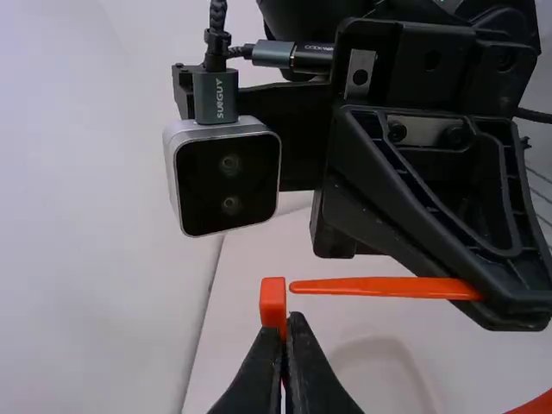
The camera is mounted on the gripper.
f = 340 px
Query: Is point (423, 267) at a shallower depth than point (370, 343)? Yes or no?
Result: Yes.
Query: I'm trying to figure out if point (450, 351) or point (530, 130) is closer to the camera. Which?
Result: Point (450, 351) is closest.
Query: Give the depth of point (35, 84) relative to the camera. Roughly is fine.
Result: Estimated at 51 cm.
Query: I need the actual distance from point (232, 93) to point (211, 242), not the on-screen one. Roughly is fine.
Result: Best guess: 85 cm.
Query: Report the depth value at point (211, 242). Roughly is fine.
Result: The camera is 93 cm from point (211, 242).
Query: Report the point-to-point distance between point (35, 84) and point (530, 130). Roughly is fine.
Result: It's about 107 cm.
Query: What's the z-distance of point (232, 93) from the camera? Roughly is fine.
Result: I'd say 12 cm.
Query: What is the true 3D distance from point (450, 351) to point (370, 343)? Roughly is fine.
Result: ~12 cm
